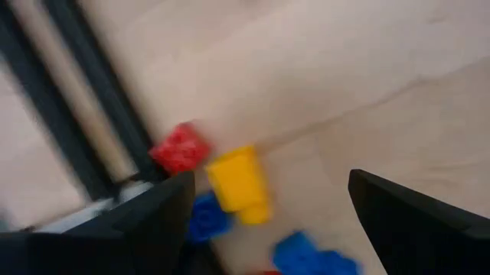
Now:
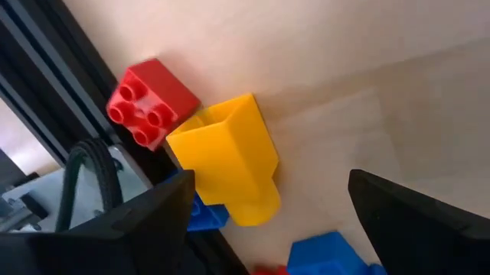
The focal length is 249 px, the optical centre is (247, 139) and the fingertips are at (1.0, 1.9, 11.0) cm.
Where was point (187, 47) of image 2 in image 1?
[210, 117]
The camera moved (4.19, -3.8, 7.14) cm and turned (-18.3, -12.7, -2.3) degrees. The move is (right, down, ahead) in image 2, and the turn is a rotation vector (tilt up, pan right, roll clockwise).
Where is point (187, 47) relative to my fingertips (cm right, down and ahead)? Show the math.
In image 1: (210, 117)
Lens distortion: small
Corrected for the turn = (210, 117) rotated by (18.3, 12.7, 2.3) degrees = (268, 31)
Disparity in x = 268 - 187 = 81 px
Pixels from centre = 268 - 247 = 21 px
Depth = (focal length * move right - pixels from centre * move ahead) / disparity = (249 * 4.19 - 21 * 7.14) / 81 = (1043.31 - 149.94) / 81 = 893.37 / 81 = 11.0 cm
Right of the camera = (x - centre x) * depth / focal length = (187 - 247) * 11.0 / 249 = -2.7 cm
Down from the camera = (y - centre y) * depth / focal length = (47 - 139) * 11.0 / 249 = -4.1 cm
From the fingertips = (right, down, depth) - fingertips = (-2.7, -4.1, 11.0) - (1.0, 1.9, 11.0) = (-3.7, -6.0, 0.0) cm
Between the fingers? no
